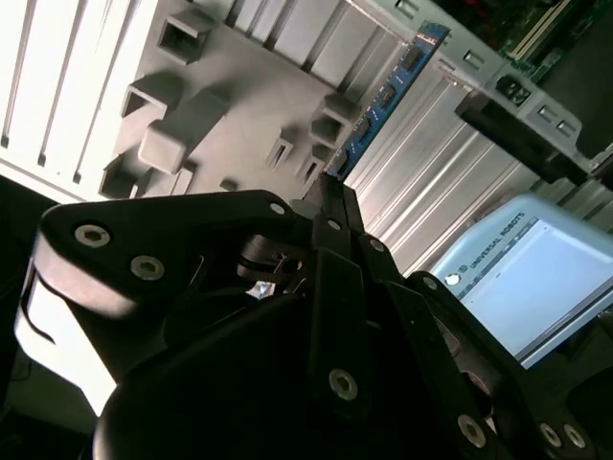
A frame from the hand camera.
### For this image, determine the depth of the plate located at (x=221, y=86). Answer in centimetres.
36.5

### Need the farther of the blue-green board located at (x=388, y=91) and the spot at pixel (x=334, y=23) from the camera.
spot at pixel (x=334, y=23)

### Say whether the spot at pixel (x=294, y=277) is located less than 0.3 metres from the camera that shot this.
yes

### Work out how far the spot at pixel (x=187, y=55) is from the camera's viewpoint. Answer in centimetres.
32.6

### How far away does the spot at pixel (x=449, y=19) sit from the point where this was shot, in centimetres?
18.4

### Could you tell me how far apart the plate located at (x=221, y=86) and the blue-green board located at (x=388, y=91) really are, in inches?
9.4

